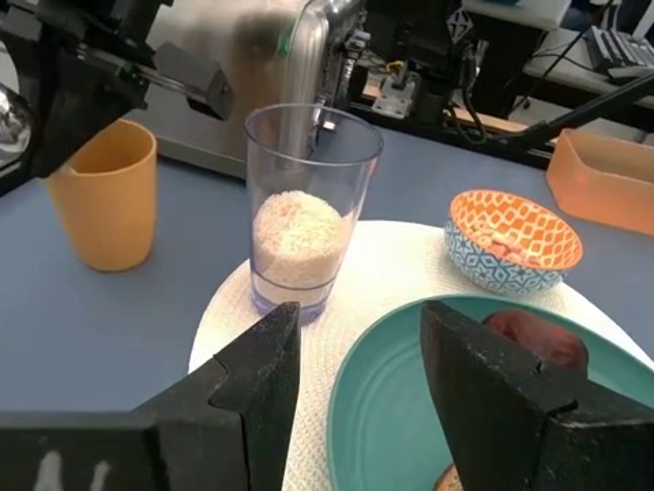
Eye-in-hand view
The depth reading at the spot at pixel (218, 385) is 6 centimeters.
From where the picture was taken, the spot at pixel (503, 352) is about 8 centimeters away.
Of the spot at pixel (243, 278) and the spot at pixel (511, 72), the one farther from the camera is the spot at pixel (511, 72).
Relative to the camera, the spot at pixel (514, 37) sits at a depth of 91 centimeters.
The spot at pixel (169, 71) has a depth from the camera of 24 centimeters.
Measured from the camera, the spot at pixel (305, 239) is 28 centimeters away.
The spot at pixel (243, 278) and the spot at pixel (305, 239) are 11 centimeters apart.
